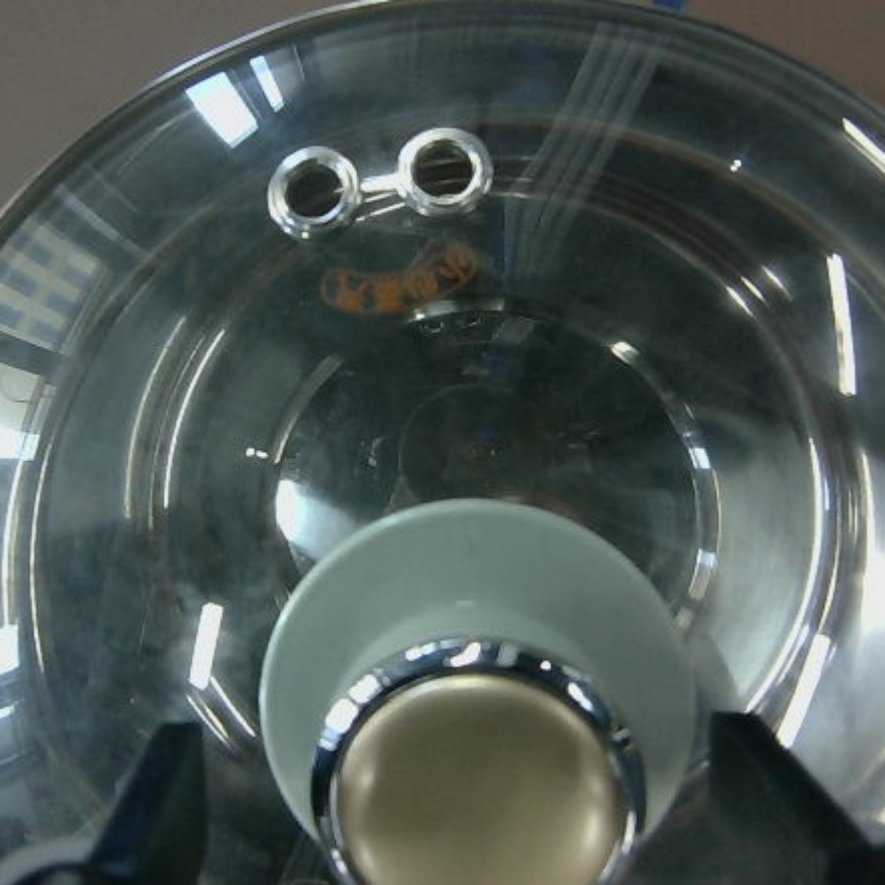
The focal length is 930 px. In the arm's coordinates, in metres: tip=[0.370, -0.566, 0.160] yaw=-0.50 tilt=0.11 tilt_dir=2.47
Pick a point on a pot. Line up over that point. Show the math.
Pot: at (533, 343)
Spot straight below the gripper: (451, 746)
Offset right in the picture: about 0.021 m
Offset up in the picture: about 0.067 m
Picture right, in the arm's axes = (cos(yaw), sin(yaw)) = (cos(-0.50), sin(-0.50)) = (0.878, -0.479)
Picture up, in the arm's axes = (-sin(yaw), cos(yaw)) = (0.479, 0.878)
Move = offset right * picture right + offset up * picture up = 0.021 * (0.878, -0.479) + 0.067 * (0.479, 0.878) = (0.051, 0.049) m
New position = tip + move = (0.370, -0.566) + (0.051, 0.049) = (0.421, -0.517) m
Distance to move = sqrt(0.051^2 + 0.049^2) = 0.071 m
Lined up to begin with (within 0.02 m)? 0.071 >= 0.02, so no
